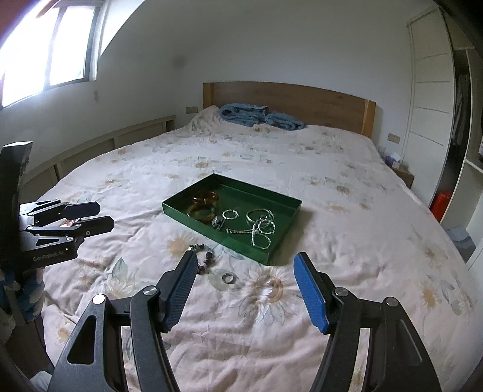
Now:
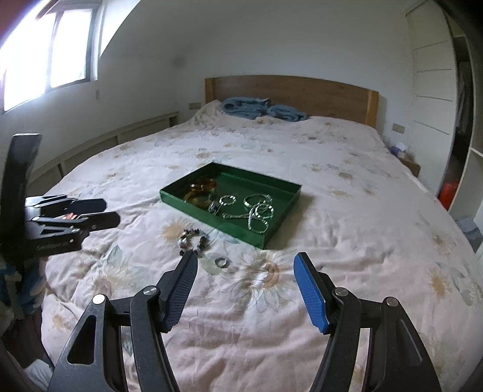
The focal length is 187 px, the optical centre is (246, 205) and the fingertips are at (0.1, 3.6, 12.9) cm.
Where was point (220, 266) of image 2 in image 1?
[227, 282]
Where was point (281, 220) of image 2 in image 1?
[282, 236]
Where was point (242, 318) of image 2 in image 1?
[251, 331]
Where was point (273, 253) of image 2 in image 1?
[277, 269]
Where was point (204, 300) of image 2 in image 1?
[214, 315]
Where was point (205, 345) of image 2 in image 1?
[217, 357]
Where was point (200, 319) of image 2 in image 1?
[212, 333]
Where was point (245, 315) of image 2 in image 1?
[253, 328]
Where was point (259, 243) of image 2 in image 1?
[263, 259]
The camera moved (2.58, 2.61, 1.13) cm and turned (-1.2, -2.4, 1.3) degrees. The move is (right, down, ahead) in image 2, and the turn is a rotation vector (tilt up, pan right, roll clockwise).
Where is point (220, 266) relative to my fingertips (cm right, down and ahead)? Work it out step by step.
Same point in image 1: (227, 282)
Lens distortion: small
Corrected for the turn = (227, 282) rotated by (1.2, 2.4, -1.3) degrees = (237, 278)
Shift in x = 237 - 220 = 17 px
Pixels from centre = 237 - 246 = -9 px
Depth = (focal length * move right - pixels from centre * move ahead) / shift = (187 * 2.58 - (-9) * 1.13) / 17 = (482.46 - (-10.17)) / 17 = 492.63 / 17 = 29.0 cm
Right of the camera ~ -4.1 cm
Down from the camera ~ 9.9 cm
Offset = (right, down, depth) - fingertips = (-4.1, 9.9, 29.0) - (0.1, 3.6, 12.9) = (-4.2, 6.3, 16.1) cm
Would closing now pinch that exact spot? no
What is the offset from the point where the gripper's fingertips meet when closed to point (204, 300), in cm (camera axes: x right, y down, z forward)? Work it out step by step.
Same point in image 1: (214, 315)
Lens distortion: large, but it mostly cancels out here
Corrected for the turn = (214, 315) rotated by (1.2, 2.4, -1.3) degrees = (225, 310)
Shift in x = 225 - 204 = 21 px
Pixels from centre = 225 - 246 = -21 px
Depth = (focal length * move right - pixels from centre * move ahead) / shift = (187 * 2.58 - (-21) * 1.13) / 21 = (482.46 - (-23.73)) / 21 = 506.19 / 21 = 24.1 cm
Right of the camera ~ -6.0 cm
Down from the camera ~ 13.8 cm
Offset = (right, down, depth) - fingertips = (-6.0, 13.8, 24.1) - (0.1, 3.6, 12.9) = (-6.1, 10.2, 11.2) cm
Would closing now pinch that exact spot? no
